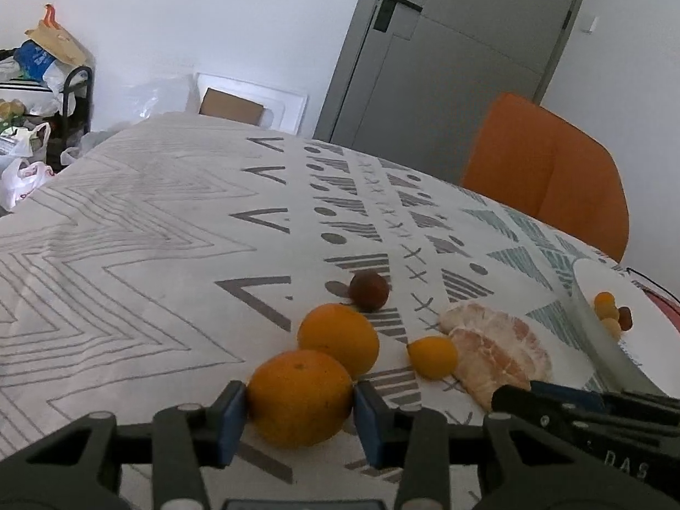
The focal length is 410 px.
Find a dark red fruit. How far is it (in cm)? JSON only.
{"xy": [368, 289], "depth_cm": 23.9}
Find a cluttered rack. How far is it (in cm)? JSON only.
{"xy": [16, 107], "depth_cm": 130.1}
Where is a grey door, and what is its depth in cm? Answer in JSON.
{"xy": [450, 36], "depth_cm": 132.8}
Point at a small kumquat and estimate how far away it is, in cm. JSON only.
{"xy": [433, 357], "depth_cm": 21.2}
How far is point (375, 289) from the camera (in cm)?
23.9
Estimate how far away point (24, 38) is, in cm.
126.0
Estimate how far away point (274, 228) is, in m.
0.284
